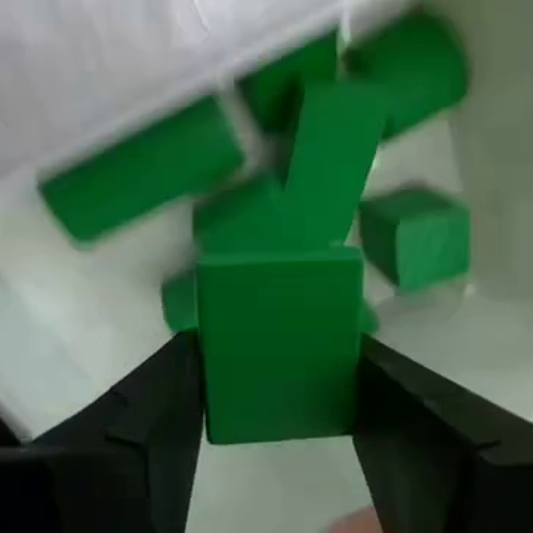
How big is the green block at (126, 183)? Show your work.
Real size ≈ 6.0 cm
Endpoints: (57, 218), (229, 132)
Apparent size = sqrt((229 - 57)^2 + (218 - 132)^2) = 192 px
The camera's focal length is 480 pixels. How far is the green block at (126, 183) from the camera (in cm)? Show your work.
Distance from the camera = focal length * real size / apparent size = 480 * 6.0 / 192 = 15.0 cm
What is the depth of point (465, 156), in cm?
19.0
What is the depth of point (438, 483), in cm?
7.0
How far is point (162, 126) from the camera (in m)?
0.151
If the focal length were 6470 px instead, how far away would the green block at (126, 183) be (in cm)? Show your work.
Distance from the camera = focal length * real size / apparent size = 6470 * 6.0 / 192 = 202.2 cm
